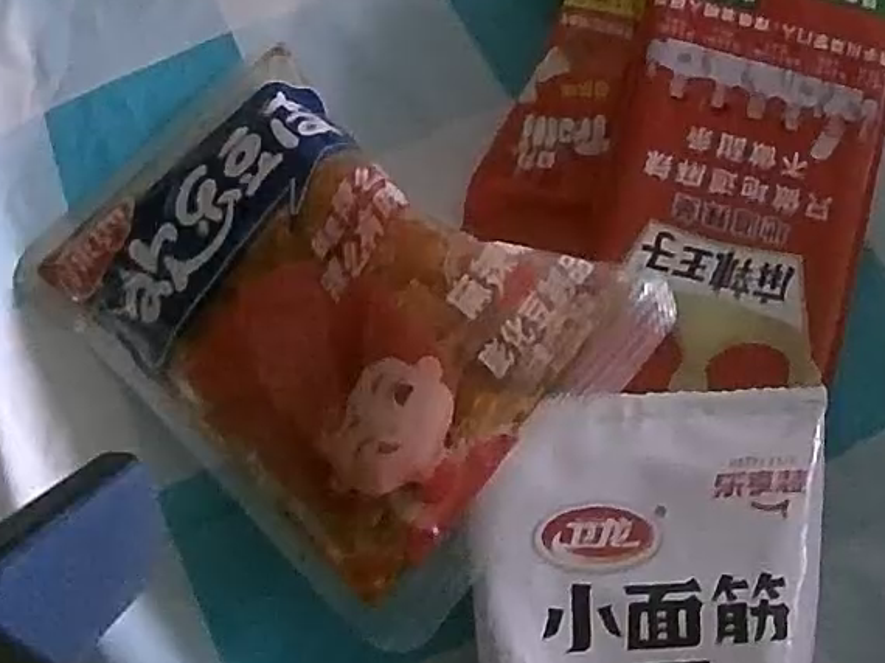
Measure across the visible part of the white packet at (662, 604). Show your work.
Real size ≈ 6.3 cm
Edges: (474, 598), (816, 610)
Size in the image = √((816 - 474)² + (610 - 598)²) = 342 px
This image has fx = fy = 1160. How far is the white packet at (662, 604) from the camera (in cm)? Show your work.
Distance from the camera = focal length · real size / size in the image = 1160 · 6.3 / 342 = 21.4 cm
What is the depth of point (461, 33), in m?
0.293
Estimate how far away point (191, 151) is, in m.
0.261
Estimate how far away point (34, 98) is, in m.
0.290
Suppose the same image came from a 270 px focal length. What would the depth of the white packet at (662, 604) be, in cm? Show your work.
Distance from the camera = focal length · real size / size in the image = 270 · 6.3 / 342 = 5.0 cm
